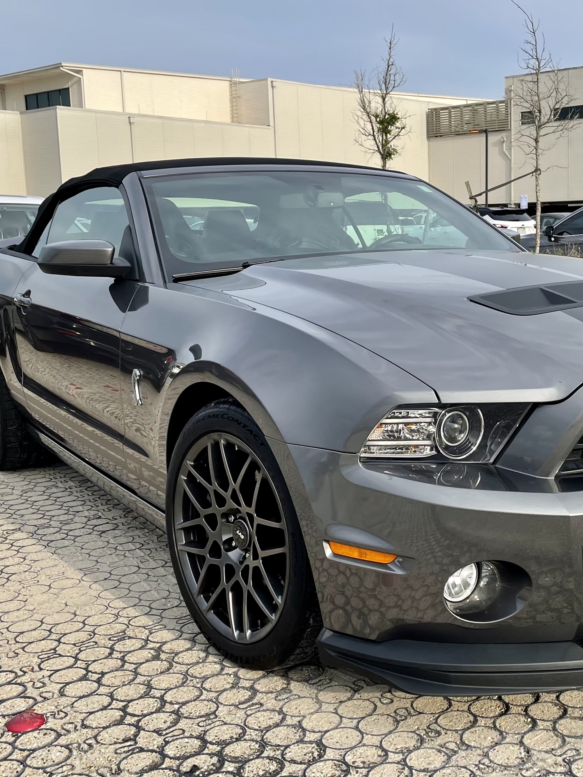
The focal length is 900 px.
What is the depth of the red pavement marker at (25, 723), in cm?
237.3
